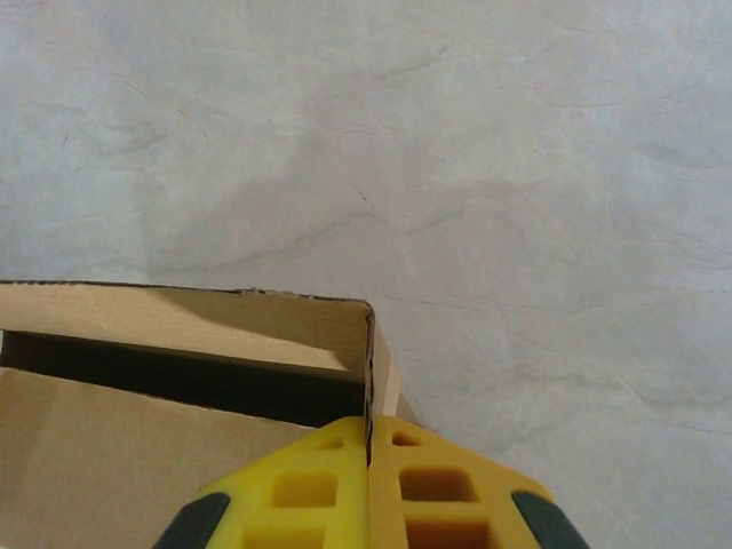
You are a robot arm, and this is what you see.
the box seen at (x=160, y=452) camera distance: 12.7 cm.
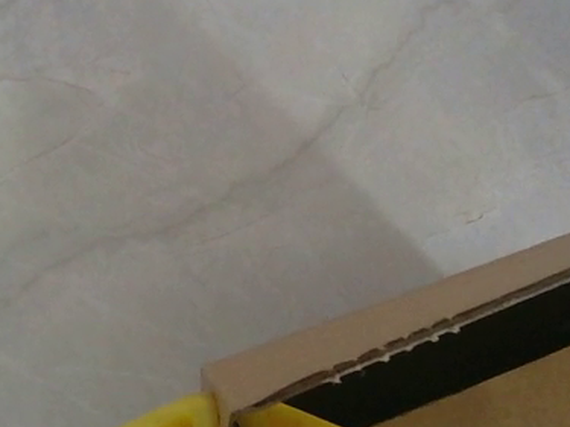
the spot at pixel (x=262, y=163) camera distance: 26.1 cm.
